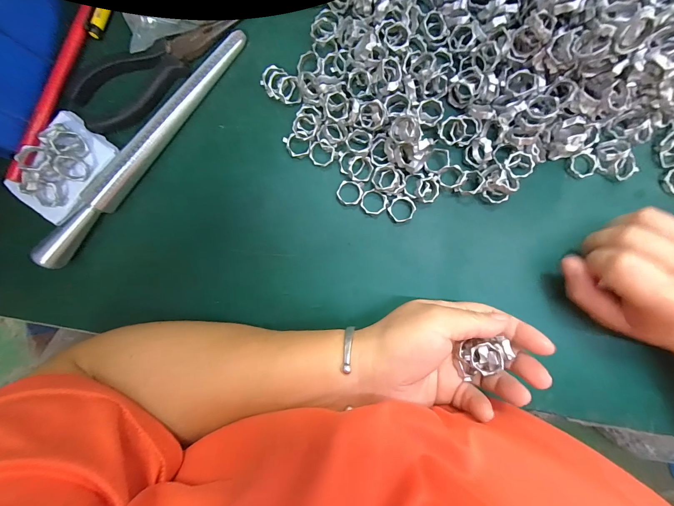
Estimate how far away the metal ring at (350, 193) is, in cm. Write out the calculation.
Edges: (336, 192), (364, 192)
True size: about 2.3 cm
Size in pixels = 364 - 336 = 28 px
Focal length: about 290 px
Depth = focal length * true size / size in pixels = 290 * 2.3 / 28 = 23.8 cm
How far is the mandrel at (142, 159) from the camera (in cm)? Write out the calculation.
Edges: (245, 35), (40, 266)
True size: about 25.0 cm
Size in pixels = sqrt((245 - 40)^2 + (266 - 35)^2) = 309 px
Depth = focal length * true size / size in pixels = 290 * 25.0 / 309 = 23.5 cm
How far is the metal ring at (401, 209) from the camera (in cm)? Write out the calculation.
Edges: (387, 209), (416, 209)
True size: about 2.4 cm
Size in pixels = 416 - 387 = 29 px
Depth = focal length * true size / size in pixels = 290 * 2.4 / 29 = 24.0 cm
